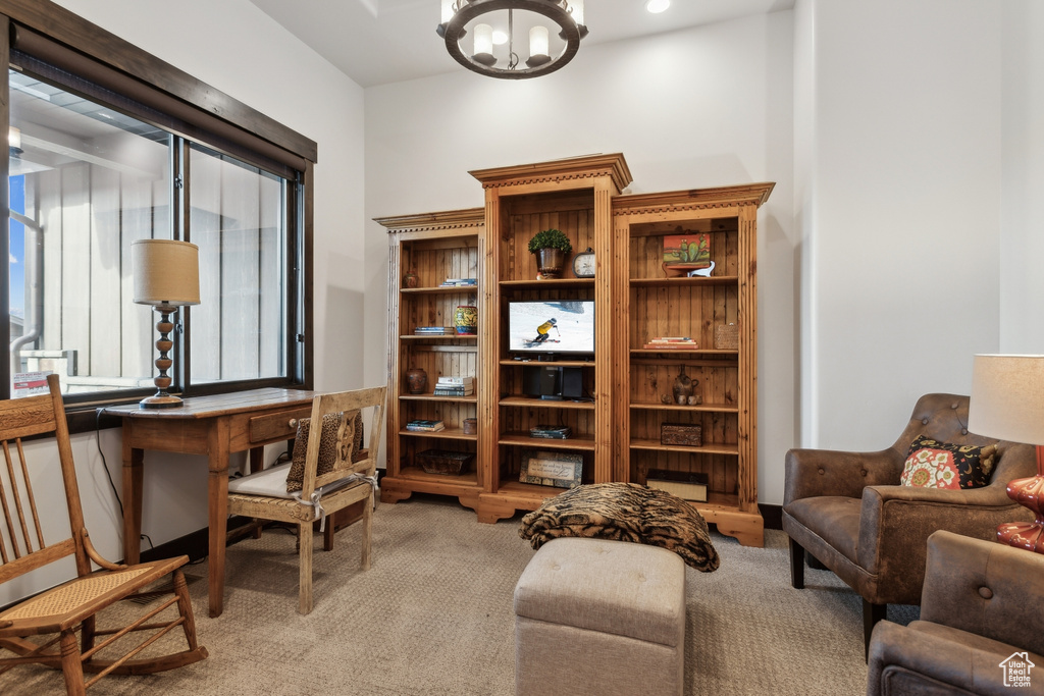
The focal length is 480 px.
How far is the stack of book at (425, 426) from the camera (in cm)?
359.2
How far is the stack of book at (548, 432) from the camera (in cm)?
330.7
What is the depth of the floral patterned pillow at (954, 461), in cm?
195.5
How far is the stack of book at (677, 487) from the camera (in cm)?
302.5
